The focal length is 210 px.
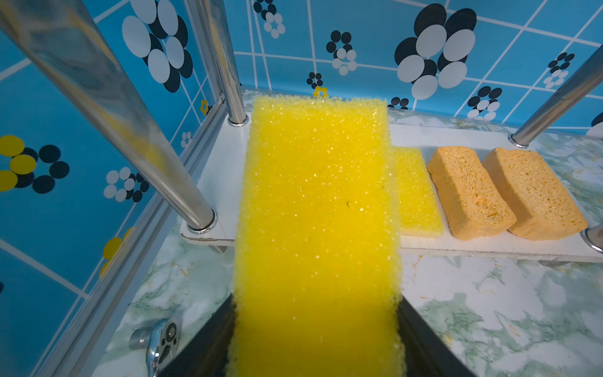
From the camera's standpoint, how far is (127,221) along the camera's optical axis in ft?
1.04

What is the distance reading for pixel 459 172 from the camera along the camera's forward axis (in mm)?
257

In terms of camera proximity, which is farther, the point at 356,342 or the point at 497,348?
the point at 497,348

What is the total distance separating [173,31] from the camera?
359 mm

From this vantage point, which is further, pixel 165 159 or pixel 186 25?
pixel 186 25

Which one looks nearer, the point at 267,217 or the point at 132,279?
the point at 267,217

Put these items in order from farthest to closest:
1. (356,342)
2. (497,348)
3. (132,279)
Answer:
(132,279) → (497,348) → (356,342)

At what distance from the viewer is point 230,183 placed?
25.8 centimetres

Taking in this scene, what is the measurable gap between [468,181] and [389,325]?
235 mm

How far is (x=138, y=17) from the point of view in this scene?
293 millimetres

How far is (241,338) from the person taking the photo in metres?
0.07

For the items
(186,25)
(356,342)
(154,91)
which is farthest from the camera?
(186,25)

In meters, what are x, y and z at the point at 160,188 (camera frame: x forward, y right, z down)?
(0.160, -0.117, 0.010)

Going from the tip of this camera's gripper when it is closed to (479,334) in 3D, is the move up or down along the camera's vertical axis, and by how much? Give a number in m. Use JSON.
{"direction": "down", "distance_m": 0.122}

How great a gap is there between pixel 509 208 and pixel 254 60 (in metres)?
0.52

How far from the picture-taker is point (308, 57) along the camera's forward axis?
47.0cm

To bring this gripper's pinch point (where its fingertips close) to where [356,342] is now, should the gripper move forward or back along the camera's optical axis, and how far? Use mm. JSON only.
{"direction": "back", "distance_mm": 19}

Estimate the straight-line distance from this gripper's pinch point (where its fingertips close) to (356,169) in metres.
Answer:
0.06

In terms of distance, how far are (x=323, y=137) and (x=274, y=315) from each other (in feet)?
0.23

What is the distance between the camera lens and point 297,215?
0.09m

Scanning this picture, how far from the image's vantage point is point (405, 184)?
0.831 feet

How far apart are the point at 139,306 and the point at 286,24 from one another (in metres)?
0.48

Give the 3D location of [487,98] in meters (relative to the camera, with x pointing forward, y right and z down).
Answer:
(0.497, 0.406, -0.166)

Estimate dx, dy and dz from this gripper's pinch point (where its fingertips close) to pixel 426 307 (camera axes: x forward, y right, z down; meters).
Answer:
(0.162, 0.135, 0.100)

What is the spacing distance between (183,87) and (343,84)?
1.113ft

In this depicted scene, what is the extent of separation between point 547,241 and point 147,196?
1.842 ft

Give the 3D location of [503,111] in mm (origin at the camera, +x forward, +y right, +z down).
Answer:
(516, 460, -142)
